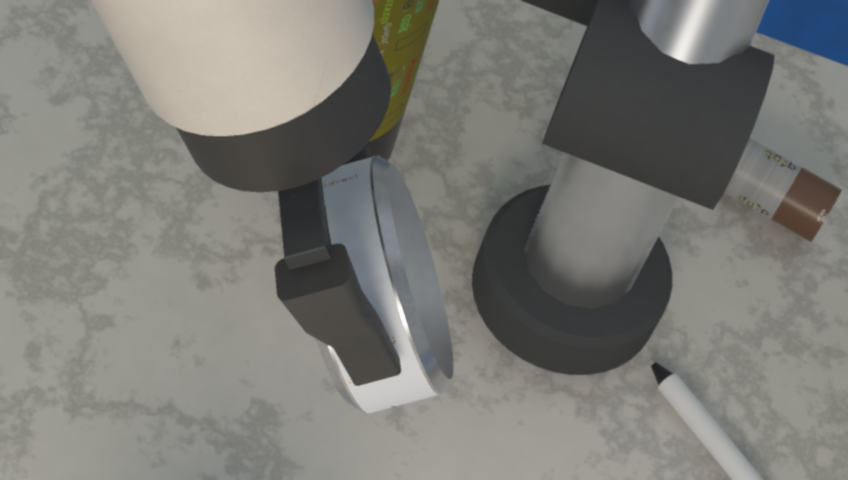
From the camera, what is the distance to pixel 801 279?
1051 mm

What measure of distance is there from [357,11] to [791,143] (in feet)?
1.924

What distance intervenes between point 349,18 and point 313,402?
0.419 meters

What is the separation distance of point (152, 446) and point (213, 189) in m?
0.153

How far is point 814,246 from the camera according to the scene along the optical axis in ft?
3.496

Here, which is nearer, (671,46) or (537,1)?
(671,46)

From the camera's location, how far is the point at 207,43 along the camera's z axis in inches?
21.03

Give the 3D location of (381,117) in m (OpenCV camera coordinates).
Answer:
(-0.013, -0.037, 0.592)

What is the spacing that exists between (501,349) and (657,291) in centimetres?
8.4

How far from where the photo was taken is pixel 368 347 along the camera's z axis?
616 mm

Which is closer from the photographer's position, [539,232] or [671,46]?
[671,46]

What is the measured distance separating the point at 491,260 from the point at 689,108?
172 mm

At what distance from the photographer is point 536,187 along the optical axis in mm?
1011

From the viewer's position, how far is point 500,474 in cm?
94.9

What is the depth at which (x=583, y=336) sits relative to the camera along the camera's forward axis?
37.83 inches

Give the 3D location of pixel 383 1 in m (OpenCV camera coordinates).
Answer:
(-0.019, -0.110, 0.898)

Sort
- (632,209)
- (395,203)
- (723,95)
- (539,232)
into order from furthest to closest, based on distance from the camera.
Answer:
1. (539,232)
2. (632,209)
3. (723,95)
4. (395,203)

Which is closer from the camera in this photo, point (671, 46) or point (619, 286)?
point (671, 46)

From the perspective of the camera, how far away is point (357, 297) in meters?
0.577

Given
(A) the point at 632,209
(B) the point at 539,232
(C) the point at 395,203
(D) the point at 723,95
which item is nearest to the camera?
(C) the point at 395,203

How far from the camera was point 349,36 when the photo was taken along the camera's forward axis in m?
0.560

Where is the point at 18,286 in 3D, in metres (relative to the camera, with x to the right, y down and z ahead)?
(-0.198, 0.023, 0.955)

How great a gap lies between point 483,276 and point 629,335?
7.8 cm
